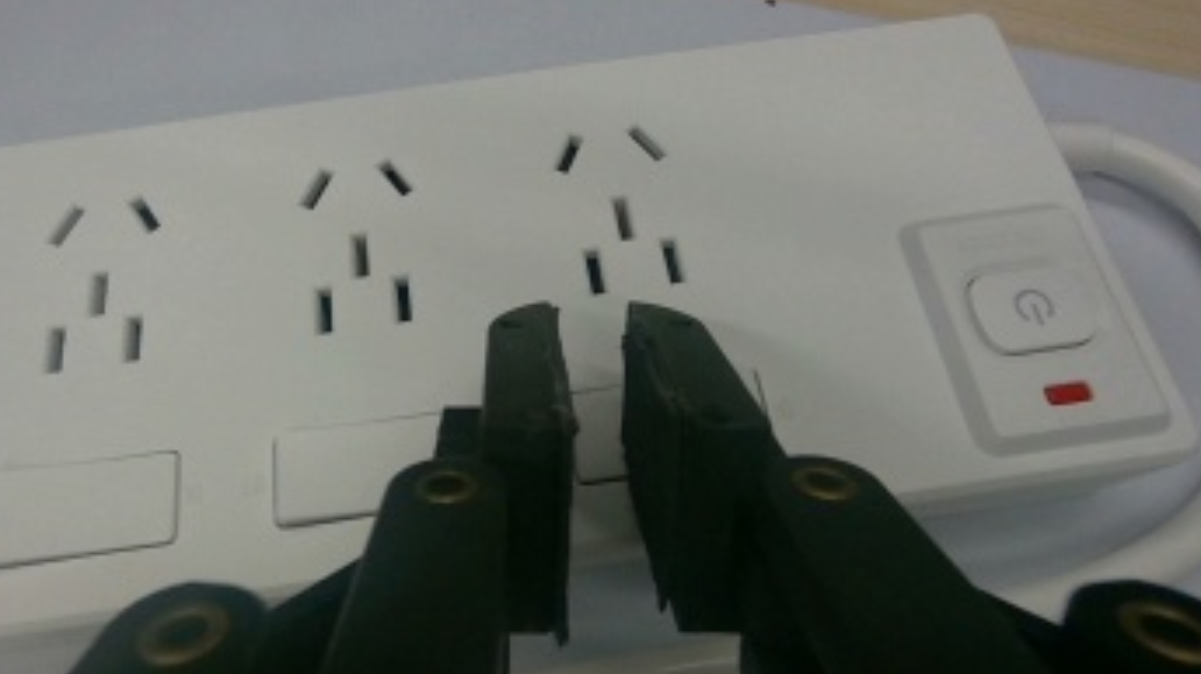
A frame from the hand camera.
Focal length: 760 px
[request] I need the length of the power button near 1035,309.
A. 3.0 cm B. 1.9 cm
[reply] B
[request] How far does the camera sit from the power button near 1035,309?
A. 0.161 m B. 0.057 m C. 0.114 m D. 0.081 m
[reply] C
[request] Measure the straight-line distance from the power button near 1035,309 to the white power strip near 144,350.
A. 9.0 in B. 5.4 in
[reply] B
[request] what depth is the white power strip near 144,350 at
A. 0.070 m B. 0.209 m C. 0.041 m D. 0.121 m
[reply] D
